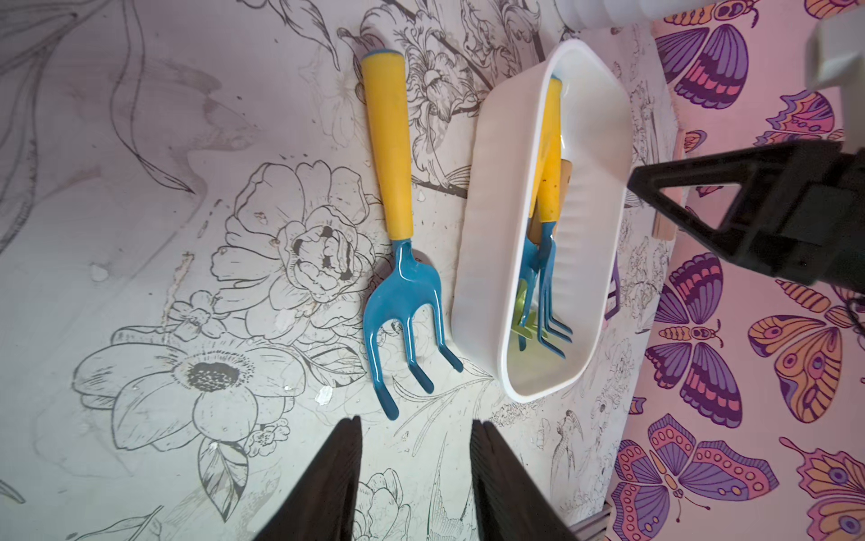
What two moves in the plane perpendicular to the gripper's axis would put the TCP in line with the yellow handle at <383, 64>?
Move the gripper 1.9 centimeters to the left and 10.5 centimeters up.
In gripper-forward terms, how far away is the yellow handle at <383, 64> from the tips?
Looks like 13.6 centimeters.
